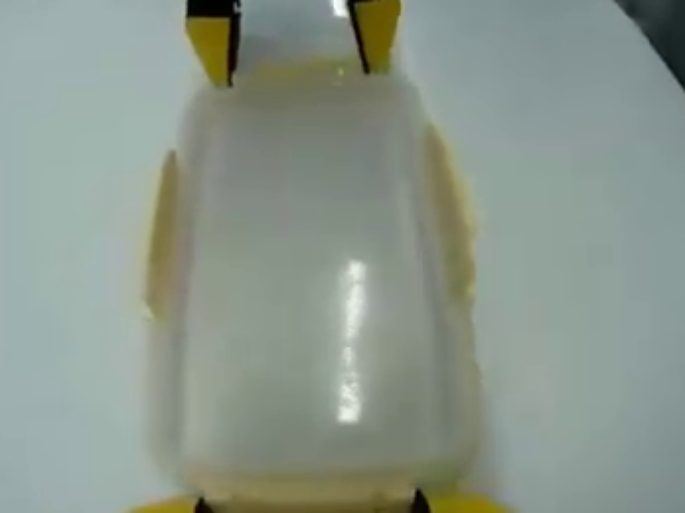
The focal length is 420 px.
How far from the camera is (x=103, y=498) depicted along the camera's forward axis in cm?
11.2

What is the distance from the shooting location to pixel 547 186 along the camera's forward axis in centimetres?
16.8

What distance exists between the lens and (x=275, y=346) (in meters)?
0.137

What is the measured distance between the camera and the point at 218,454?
0.396 ft

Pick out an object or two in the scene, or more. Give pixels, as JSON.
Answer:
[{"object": "clear container", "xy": [312, 300]}]

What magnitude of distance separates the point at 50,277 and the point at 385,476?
0.521 ft

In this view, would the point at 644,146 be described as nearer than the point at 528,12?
Yes

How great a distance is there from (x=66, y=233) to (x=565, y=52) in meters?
0.299

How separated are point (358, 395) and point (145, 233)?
10.7cm

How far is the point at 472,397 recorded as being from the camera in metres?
0.129

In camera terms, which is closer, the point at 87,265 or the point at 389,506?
the point at 389,506

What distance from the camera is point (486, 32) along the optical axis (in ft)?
0.728

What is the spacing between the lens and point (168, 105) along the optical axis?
7.70 inches

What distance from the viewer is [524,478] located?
116 mm

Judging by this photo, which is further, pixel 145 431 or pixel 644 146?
pixel 644 146

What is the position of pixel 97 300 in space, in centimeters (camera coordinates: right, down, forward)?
(-9.7, 1.6, 14.6)

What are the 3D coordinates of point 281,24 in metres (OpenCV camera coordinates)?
(-0.034, -0.142, 0.225)

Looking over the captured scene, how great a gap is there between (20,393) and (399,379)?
5.98 inches
